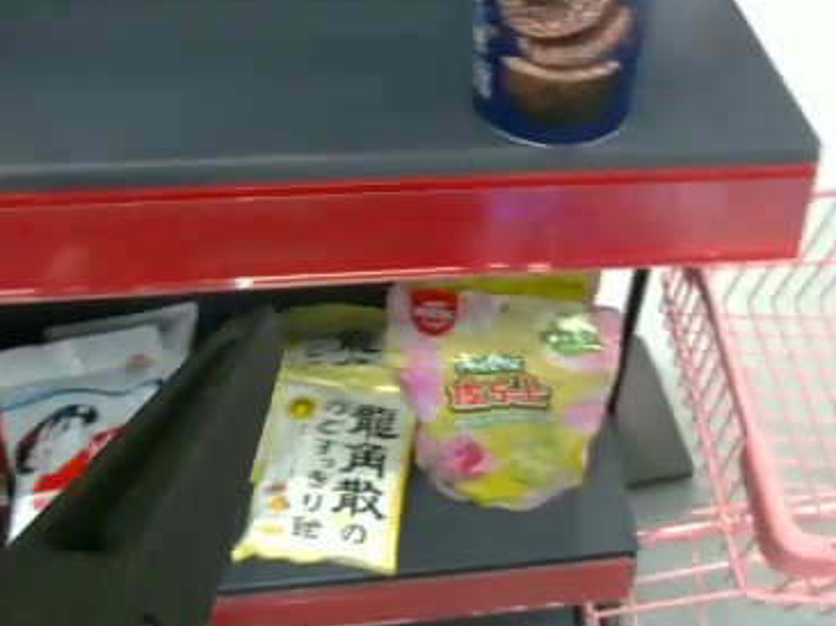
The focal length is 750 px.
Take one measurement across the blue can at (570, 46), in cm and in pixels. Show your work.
Actual span ≈ 5.8 cm
Endpoints: (476, 46), (638, 46)
Span in the image = 638 − 476 = 162 px
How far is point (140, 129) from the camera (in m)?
0.287
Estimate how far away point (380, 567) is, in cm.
61.1
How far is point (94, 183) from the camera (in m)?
0.271
